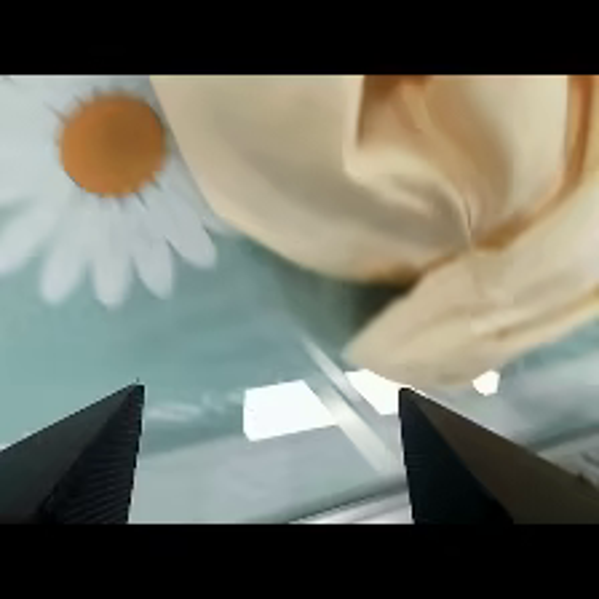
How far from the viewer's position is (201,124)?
0.758ft

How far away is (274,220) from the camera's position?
9.89 inches

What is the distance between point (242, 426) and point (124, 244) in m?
0.097

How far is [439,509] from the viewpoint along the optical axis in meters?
0.098

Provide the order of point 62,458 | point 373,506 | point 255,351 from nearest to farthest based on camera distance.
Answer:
point 62,458 < point 255,351 < point 373,506

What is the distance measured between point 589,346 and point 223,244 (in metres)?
0.238

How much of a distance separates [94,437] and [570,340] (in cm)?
33.0

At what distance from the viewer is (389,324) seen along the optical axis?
27.2 cm

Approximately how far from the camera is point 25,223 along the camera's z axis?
221mm

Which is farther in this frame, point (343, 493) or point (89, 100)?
point (343, 493)

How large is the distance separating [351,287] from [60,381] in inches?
5.08

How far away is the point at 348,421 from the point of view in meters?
0.309

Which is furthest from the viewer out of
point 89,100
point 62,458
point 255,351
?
point 255,351

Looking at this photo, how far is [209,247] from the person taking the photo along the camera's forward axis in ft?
0.833

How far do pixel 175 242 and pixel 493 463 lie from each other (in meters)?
0.180

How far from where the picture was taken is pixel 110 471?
0.102m

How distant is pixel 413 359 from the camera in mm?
285

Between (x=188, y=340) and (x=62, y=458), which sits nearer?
(x=62, y=458)

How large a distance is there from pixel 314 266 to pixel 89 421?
0.176m

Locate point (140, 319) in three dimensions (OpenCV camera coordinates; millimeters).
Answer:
(-54, 4, 249)

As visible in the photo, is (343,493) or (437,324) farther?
(343,493)

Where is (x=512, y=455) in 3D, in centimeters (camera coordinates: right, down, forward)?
(3.2, 2.0, 8.9)

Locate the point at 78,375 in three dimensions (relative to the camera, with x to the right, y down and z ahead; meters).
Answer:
(-0.076, 0.025, 0.243)
